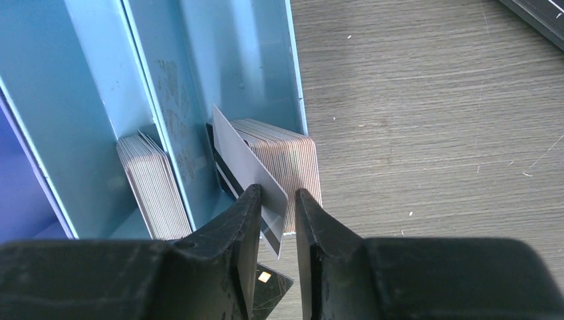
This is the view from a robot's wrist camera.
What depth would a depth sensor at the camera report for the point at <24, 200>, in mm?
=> About 214 millimetres
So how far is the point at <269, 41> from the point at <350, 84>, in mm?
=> About 66 millimetres
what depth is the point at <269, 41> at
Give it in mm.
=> About 200 millimetres
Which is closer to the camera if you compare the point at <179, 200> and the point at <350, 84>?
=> The point at <179, 200>
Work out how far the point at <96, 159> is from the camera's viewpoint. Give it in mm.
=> About 194 millimetres
